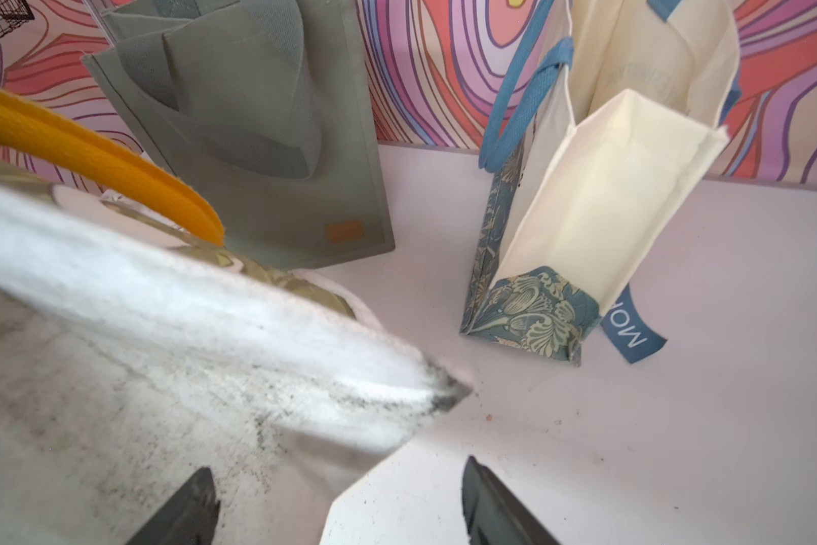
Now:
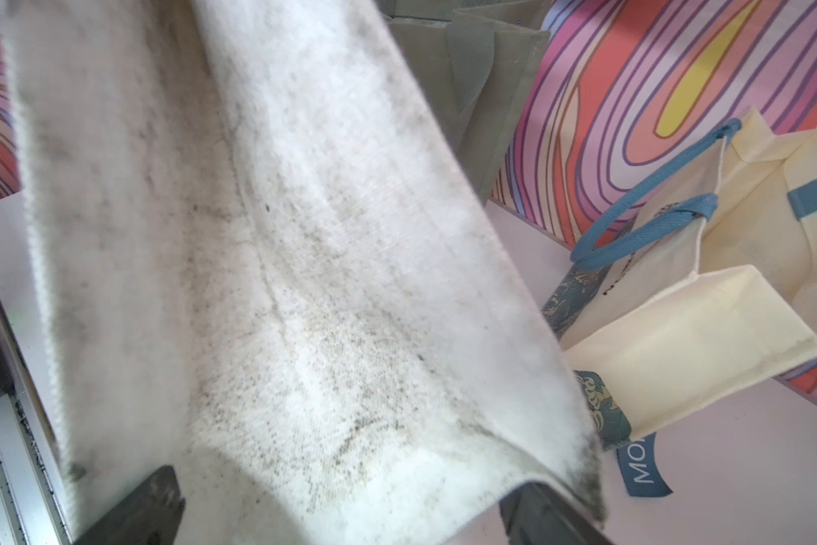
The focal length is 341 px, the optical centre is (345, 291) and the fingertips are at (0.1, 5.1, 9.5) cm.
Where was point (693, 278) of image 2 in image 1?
[571, 132]
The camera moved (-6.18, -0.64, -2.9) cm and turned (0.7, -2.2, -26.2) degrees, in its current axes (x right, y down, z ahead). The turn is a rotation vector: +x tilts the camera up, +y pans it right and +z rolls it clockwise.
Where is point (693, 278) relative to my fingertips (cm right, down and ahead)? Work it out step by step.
In image 1: (571, 132)
Lens distortion: small
Corrected for the turn = (571, 132) rotated by (-0.7, 2.2, 26.2) degrees = (637, 254)
Shift in x = 637 − 693 = -56 px
Pixels from centre = 637 − 345 = 292 px
Depth = (focal length × move right − pixels from centre × move ahead) ÷ shift = (341 × (-6.18) − 292 × (-2.9)) ÷ (-56) = (-2107.38 − (-846.8)) ÷ (-56) = -1260.58 ÷ (-56) = 22.5 cm
Right of the camera = (x − centre x) × depth ÷ focal length = (693 − 345) × 22.5 ÷ 341 = 23.0 cm
Down from the camera = (y − centre y) × depth ÷ focal length = (278 − 291) × 22.5 ÷ 341 = -0.9 cm
Offset = (right, down, depth) − fingertips = (23.0, -0.9, 22.5) − (0.1, 5.1, 9.5) = (22.9, -6.0, 13.0) cm
Between the fingers? no
